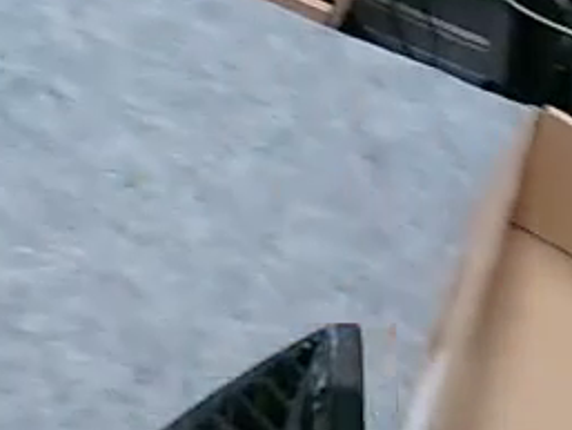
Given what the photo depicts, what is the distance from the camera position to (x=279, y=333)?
0.381 metres

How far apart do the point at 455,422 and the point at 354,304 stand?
0.059 meters

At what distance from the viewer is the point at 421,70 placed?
49.0 centimetres

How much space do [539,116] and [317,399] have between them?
0.311 metres

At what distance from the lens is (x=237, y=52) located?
1.544 feet

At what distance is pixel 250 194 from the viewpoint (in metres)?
0.421

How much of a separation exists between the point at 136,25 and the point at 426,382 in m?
0.216

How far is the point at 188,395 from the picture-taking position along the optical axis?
0.358 m

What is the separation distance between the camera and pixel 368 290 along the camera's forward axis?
40.0cm

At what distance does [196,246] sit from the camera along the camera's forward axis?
39.9 cm

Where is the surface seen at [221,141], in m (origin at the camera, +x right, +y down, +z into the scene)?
(-0.027, -0.031, 0.436)

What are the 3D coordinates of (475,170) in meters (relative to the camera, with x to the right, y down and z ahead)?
(0.086, -0.020, 0.457)

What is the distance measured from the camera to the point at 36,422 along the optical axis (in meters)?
0.342

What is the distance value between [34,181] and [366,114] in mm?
149

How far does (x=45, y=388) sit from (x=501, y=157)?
0.752 ft

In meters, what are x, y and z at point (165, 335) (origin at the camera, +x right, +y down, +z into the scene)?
(-0.043, 0.043, 0.372)

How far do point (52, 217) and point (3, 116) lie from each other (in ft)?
0.175

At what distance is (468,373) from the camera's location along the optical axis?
1.294ft
